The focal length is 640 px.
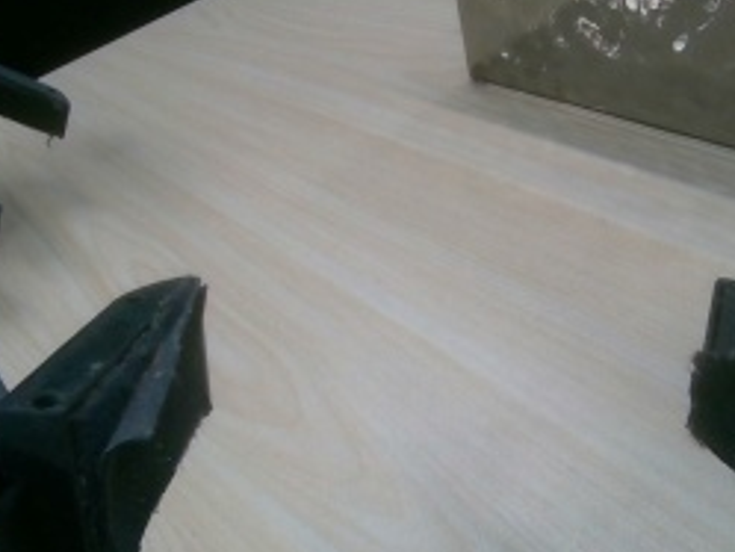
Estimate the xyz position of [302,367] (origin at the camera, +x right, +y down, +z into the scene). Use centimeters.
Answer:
(-2.1, 3.0, 21.6)

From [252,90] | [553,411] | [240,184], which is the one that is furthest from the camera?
[252,90]

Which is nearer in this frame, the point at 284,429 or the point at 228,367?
the point at 284,429

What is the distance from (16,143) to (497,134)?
31.1 centimetres

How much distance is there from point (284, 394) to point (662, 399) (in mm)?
114

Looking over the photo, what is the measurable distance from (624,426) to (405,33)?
0.970ft

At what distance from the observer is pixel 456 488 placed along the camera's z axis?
17.1 cm

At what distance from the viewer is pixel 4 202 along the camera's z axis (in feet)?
1.183

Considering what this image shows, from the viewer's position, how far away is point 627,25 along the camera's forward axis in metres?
0.235

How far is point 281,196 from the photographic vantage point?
0.966 ft

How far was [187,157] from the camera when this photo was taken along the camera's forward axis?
0.344m

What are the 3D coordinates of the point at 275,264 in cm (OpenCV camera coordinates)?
(-3.6, -0.5, 26.0)

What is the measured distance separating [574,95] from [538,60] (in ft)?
0.073

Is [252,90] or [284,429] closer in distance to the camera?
[284,429]

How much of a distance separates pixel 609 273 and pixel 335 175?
0.135 m

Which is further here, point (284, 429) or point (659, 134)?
point (659, 134)

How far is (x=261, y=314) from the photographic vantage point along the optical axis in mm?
241

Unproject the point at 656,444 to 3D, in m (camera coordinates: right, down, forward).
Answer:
(0.076, 0.044, 0.165)

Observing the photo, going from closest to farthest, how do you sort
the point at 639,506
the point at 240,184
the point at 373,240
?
the point at 639,506
the point at 373,240
the point at 240,184

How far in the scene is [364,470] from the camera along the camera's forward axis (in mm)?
182

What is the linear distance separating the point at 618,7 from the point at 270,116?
0.631ft

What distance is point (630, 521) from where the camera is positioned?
0.154 metres

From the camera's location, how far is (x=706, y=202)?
8.83 inches
